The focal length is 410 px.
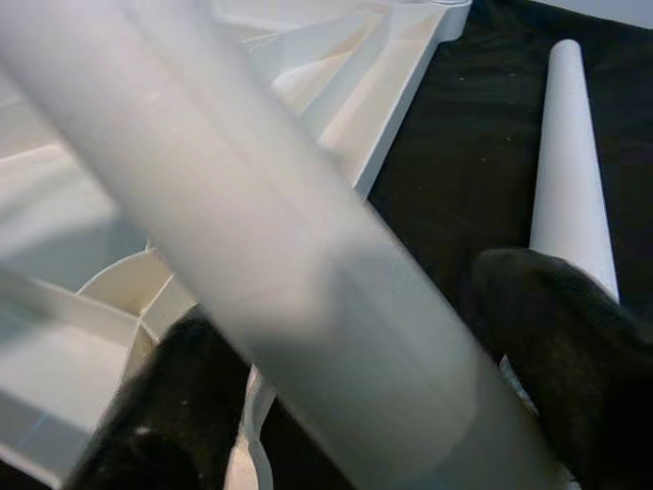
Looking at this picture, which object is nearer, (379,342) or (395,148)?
(379,342)

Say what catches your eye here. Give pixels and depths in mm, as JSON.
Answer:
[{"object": "leg", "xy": [286, 255], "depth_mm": 64}]

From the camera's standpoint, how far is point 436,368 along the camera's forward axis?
0.067m

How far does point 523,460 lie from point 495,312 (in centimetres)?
2.6

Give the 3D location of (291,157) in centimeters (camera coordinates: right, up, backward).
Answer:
(-0.6, 1.4, -7.0)

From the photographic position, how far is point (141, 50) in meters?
0.064

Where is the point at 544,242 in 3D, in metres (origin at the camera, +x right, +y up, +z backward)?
(0.103, -0.001, -0.197)

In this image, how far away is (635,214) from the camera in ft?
0.846

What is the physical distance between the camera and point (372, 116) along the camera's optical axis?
0.944 ft

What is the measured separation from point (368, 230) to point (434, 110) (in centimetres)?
29.2

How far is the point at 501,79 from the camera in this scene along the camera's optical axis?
15.04 inches

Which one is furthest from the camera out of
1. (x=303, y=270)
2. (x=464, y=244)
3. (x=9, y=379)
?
(x=464, y=244)

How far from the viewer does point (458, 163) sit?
287mm

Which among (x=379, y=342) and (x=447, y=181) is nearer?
(x=379, y=342)

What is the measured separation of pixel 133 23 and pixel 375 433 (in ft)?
0.246

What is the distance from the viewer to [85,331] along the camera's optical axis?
15.8cm

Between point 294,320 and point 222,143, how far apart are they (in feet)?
0.098

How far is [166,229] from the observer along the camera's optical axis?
66mm
